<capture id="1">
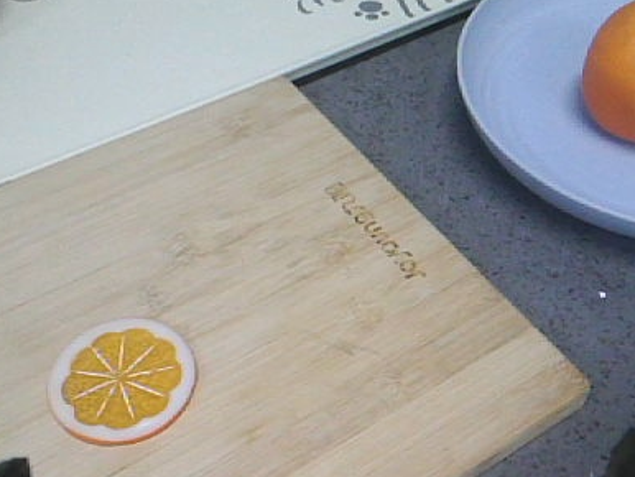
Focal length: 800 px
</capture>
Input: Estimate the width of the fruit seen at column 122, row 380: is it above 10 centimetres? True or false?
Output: false
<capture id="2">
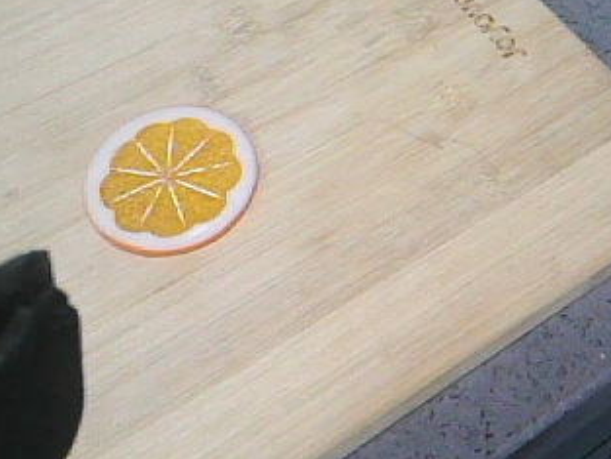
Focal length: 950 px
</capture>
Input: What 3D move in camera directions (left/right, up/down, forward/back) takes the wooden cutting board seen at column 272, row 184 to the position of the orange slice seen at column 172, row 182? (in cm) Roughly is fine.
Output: 3 centimetres left, then 0 centimetres up, then 0 centimetres back
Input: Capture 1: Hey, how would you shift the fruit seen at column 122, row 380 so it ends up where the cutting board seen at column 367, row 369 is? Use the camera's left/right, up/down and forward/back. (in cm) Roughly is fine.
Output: 10 centimetres right, then 0 centimetres up, then 1 centimetre forward
